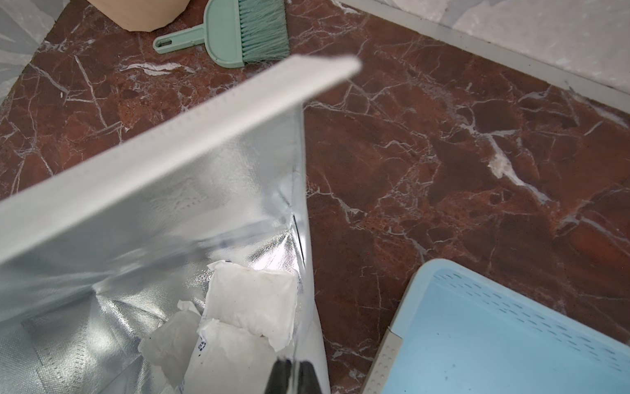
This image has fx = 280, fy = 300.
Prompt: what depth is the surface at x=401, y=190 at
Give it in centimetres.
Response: About 32.1 centimetres.

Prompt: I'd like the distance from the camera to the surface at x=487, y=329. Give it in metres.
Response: 0.279 metres or so.

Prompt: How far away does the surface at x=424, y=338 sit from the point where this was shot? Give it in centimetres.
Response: Depth: 28.2 centimetres.

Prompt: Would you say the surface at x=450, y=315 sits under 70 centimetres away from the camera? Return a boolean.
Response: true

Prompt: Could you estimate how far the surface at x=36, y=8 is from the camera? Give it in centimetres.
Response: Approximately 45.5 centimetres.

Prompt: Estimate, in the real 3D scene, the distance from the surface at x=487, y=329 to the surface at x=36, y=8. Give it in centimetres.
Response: About 79.7 centimetres apart.

